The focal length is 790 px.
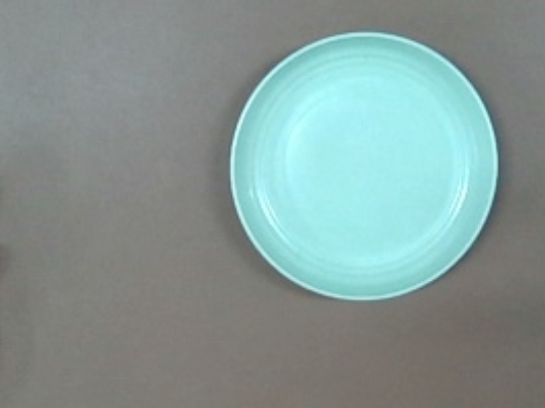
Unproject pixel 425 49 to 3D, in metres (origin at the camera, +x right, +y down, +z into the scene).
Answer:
(0.111, -0.110, 0.582)

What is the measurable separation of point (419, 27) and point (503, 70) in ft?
0.234

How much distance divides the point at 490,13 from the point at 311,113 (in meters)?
0.153

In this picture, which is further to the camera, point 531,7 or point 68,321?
point 68,321

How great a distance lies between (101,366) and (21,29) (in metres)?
0.272

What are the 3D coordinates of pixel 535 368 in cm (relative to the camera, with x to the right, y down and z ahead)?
(21.4, 13.4, 62.7)

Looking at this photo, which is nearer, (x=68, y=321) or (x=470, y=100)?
(x=470, y=100)

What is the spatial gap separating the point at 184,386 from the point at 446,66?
0.326m

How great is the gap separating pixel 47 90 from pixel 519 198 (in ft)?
1.231

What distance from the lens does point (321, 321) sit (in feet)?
2.079

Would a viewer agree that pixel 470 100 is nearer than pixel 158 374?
Yes

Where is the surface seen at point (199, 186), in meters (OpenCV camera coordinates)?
(-0.057, -0.012, 0.628)

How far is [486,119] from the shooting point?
23.15 inches

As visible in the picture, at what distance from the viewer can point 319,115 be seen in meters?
0.609

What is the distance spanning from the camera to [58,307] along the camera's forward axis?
2.117 ft

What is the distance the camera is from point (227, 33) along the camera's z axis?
0.615 meters

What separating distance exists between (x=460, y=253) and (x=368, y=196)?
3.25 inches

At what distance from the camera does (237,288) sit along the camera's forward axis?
2.083 feet

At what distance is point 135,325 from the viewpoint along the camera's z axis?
64.3cm

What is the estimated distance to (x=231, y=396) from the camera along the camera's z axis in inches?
25.38

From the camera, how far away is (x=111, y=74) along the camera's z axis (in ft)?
2.045
